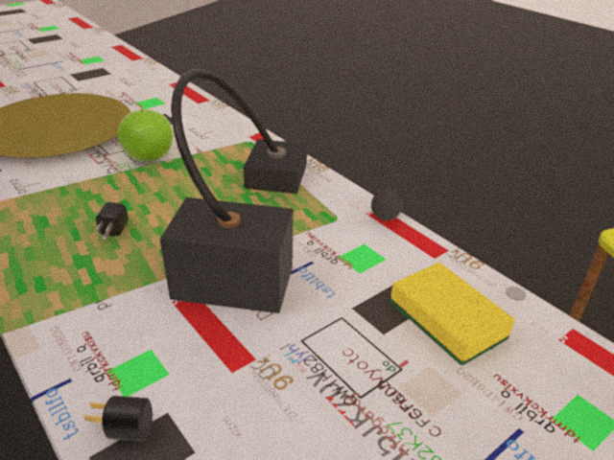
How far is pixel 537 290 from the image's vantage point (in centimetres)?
188.7

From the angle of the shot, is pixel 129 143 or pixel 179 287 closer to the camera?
pixel 179 287

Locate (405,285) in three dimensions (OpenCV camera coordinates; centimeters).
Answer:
(10.8, 6.0, 60.6)

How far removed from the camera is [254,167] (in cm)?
79.1

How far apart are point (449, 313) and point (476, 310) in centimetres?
3.0

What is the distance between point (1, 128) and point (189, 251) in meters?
0.576

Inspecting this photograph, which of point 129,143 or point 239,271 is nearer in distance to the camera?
point 239,271

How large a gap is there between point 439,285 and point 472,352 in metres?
0.087

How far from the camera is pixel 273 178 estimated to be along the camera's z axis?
2.612ft

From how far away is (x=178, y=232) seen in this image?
575 millimetres

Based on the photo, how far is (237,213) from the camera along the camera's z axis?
0.606m

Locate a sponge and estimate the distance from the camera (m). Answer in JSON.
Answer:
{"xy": [452, 312], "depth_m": 0.573}

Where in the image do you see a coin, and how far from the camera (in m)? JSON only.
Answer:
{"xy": [515, 293], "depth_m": 0.640}

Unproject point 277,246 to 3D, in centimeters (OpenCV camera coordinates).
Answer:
(-3.0, 1.7, 55.9)

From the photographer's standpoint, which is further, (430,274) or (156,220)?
(156,220)

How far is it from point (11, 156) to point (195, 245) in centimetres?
46.1

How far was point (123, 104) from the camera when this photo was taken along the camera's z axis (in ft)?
3.342

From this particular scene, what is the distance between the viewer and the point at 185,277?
23.39 inches

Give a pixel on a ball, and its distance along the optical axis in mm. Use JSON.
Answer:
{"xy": [387, 204], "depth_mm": 730}

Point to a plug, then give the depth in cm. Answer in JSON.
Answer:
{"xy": [111, 219], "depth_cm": 69.7}

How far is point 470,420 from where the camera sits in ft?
1.648
